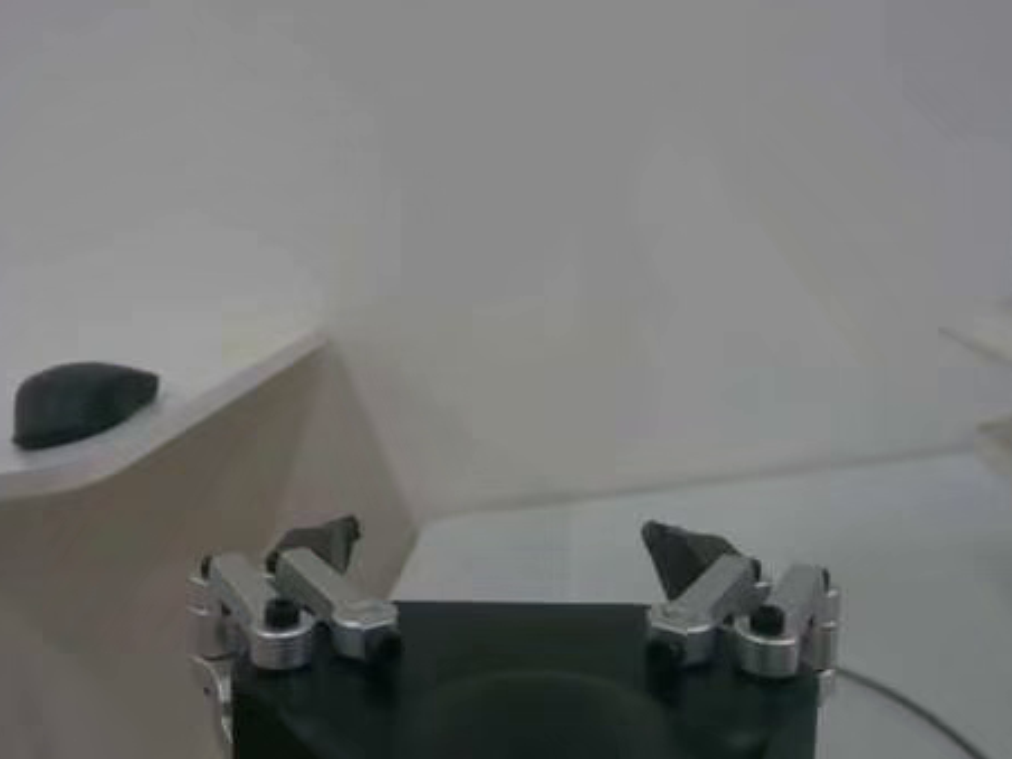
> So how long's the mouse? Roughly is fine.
About 9cm.
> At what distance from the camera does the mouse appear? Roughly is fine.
About 43cm.
